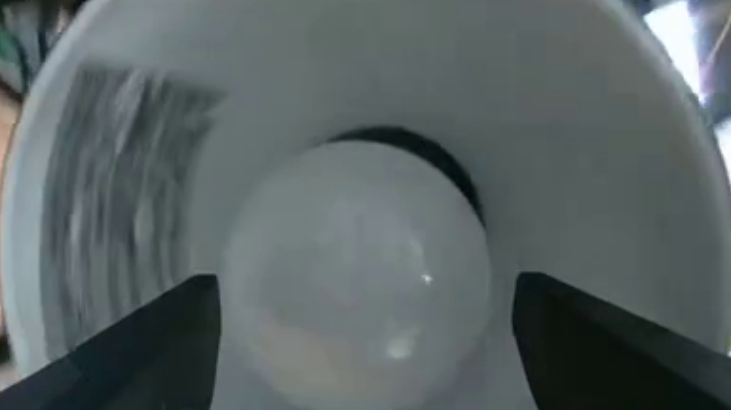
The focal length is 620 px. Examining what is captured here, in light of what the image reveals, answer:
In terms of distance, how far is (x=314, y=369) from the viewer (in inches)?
5.50

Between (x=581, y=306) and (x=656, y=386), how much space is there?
1.9cm

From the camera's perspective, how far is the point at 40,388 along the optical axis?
0.063 m

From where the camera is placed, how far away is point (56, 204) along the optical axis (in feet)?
0.336

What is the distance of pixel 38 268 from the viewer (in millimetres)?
103

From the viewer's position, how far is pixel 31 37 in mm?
456

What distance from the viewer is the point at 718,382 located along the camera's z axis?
0.069 metres

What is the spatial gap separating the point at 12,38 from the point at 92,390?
1.562ft

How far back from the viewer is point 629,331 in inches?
3.25

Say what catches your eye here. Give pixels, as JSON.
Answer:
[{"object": "bulb", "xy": [357, 291]}, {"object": "shade", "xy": [333, 31]}]

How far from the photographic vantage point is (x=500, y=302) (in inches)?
5.71

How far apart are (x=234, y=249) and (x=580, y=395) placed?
0.080 metres

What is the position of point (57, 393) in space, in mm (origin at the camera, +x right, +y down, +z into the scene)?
(-32, 20, 62)

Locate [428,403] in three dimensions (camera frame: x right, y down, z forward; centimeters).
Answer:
(1.4, 4.5, 14.2)
